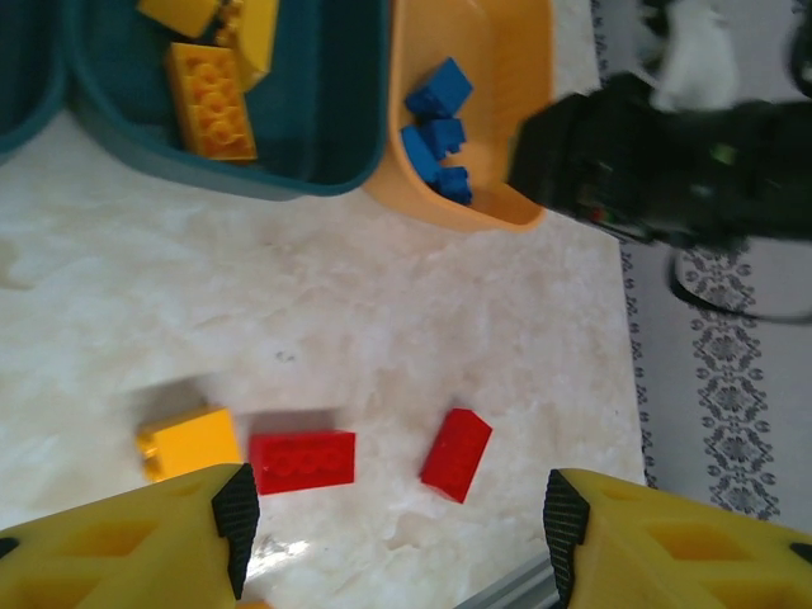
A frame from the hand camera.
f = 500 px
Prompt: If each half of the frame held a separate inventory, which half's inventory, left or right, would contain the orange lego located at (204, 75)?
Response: left

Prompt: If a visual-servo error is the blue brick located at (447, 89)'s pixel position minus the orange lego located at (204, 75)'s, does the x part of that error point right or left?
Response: right

